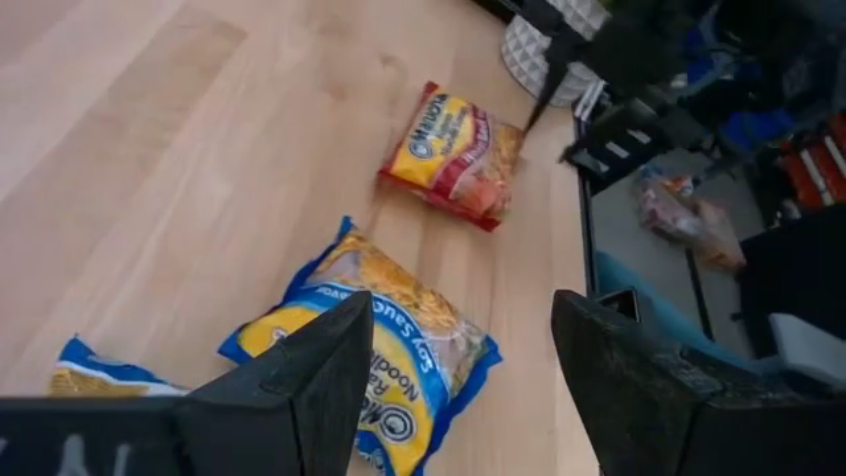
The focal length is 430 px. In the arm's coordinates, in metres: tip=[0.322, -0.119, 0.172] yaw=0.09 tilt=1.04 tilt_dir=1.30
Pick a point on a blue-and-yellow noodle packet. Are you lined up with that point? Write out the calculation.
Blue-and-yellow noodle packet: pixel (432, 357)
Going straight down, the gripper lands at: (284, 428)
Gap right in the picture: about 0.067 m
Gap up in the picture: about 0.037 m
Picture right, in the arm's axes = (cos(yaw), sin(yaw)) = (cos(0.09), sin(0.09)) = (0.996, 0.090)
Picture up, in the arm's axes = (-sin(yaw), cos(yaw)) = (-0.090, 0.996)
Move = gap right * picture right + gap up * picture up = 0.067 * (0.996, 0.090) + 0.037 * (-0.090, 0.996) = (0.063, 0.043) m
Target = tip + move = (0.322, -0.119) + (0.063, 0.043) = (0.385, -0.076) m
Distance to move = sqrt(0.063^2 + 0.043^2) = 0.076 m
Lined up (within 0.02 m)? 0.076 >= 0.02, so no
